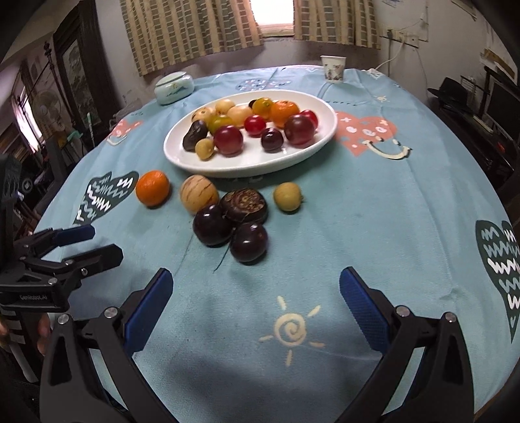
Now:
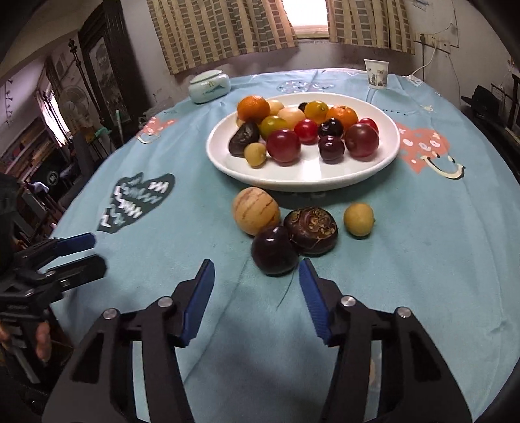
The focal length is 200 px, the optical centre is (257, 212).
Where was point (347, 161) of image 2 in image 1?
[286, 150]
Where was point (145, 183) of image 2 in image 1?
[113, 180]
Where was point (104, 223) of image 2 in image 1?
[79, 217]
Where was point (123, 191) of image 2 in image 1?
[95, 189]
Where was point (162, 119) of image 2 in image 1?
[129, 121]
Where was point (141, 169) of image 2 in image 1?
[110, 168]
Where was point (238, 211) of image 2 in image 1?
[183, 195]
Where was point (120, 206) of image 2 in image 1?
[92, 202]
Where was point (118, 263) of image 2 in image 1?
hidden
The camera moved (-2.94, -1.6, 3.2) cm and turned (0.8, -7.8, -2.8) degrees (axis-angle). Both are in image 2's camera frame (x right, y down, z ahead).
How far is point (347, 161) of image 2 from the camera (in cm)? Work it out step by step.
Same point in image 1: (286, 150)
Lens distortion: too large to triangulate
Estimated depth: about 20.6 cm
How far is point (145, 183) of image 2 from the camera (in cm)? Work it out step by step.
Same point in image 1: (113, 180)
Lens distortion: too large to triangulate
Estimated depth: about 28.1 cm
